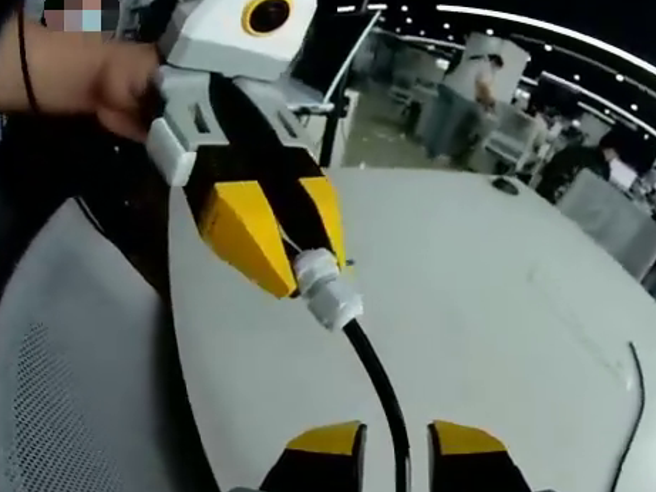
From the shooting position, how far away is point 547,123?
8.328 feet

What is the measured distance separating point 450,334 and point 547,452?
201 millimetres

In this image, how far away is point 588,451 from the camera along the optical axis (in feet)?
0.66

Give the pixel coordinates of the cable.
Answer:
(377,370)

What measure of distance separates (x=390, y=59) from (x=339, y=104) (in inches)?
199.28

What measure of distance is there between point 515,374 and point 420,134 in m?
3.93

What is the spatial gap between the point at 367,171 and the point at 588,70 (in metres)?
5.69

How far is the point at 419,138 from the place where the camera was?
378.4 centimetres

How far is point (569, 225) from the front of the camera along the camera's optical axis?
2.636ft

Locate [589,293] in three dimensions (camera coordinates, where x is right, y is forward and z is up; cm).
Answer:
(58.3, 48.3, -9.4)

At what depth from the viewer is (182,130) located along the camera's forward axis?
4.02 inches

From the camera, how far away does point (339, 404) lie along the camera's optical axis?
260mm

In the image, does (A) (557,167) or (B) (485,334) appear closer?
(B) (485,334)

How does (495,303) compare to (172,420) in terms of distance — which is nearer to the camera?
(172,420)

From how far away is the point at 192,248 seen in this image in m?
0.41

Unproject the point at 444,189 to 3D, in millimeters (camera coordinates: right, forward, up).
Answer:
(298, 736, 152)

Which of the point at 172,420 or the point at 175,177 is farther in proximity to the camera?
the point at 172,420

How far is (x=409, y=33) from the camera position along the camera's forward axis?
15.227 ft
